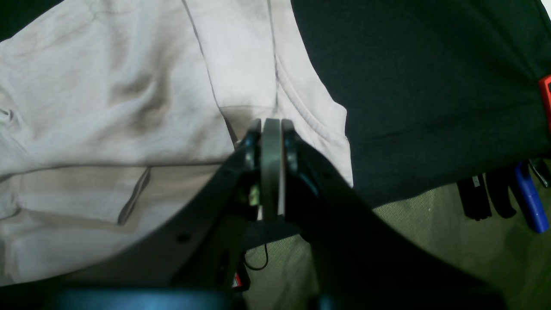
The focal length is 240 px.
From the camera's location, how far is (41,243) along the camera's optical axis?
0.639 ft

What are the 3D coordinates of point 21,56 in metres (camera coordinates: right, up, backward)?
(-0.202, 0.078, -0.182)

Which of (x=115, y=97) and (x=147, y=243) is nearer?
(x=147, y=243)

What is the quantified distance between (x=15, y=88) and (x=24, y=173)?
0.222 feet

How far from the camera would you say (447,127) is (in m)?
0.19

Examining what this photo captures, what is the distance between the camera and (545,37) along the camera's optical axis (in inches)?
7.32

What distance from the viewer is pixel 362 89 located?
0.19 metres

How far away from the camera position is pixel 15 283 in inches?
7.80

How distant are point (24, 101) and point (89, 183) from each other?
0.08m

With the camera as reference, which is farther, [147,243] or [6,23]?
[6,23]

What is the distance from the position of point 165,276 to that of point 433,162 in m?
0.21

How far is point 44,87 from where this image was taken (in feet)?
0.60

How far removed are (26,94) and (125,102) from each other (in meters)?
0.08

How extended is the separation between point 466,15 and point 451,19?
0.043 ft

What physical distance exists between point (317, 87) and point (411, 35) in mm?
84

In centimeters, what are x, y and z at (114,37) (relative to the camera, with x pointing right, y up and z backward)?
(-12.4, 9.1, -18.0)

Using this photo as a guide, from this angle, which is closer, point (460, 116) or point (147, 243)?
point (147, 243)

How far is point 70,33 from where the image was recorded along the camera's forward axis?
18.1 cm

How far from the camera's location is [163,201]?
19.2 centimetres

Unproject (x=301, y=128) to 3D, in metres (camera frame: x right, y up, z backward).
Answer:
(0.020, 0.021, -0.187)

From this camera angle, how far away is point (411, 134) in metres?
0.19
